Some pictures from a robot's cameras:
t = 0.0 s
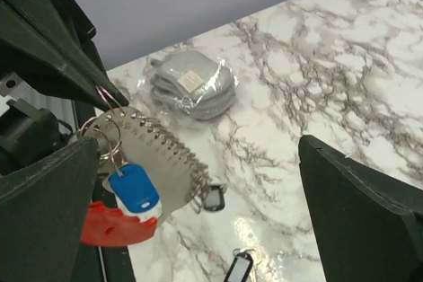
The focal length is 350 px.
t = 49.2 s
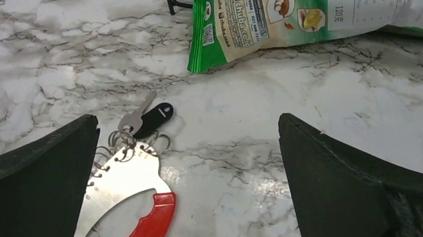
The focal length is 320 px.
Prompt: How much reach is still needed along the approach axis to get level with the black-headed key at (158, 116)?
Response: ~0.095 m

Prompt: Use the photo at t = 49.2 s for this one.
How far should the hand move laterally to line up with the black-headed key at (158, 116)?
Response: 0.033 m to the left

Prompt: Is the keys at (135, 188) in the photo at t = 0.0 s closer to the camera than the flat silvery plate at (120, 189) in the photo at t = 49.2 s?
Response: yes

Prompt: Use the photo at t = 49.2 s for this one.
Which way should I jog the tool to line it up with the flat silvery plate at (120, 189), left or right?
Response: left

